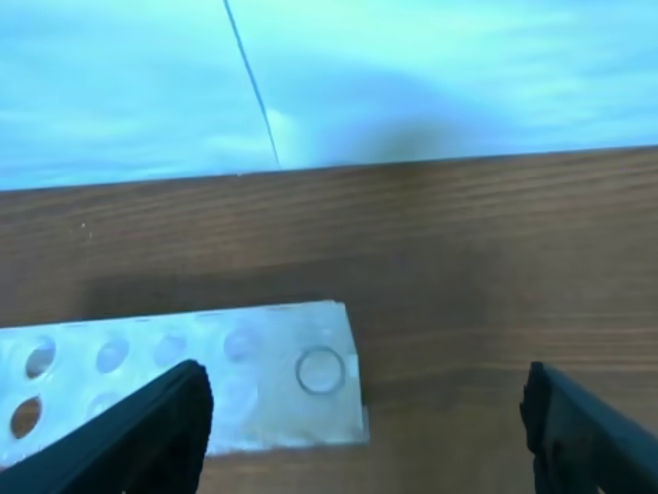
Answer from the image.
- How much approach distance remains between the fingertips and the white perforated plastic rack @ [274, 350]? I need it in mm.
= 69
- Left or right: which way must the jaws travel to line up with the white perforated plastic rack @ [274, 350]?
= left
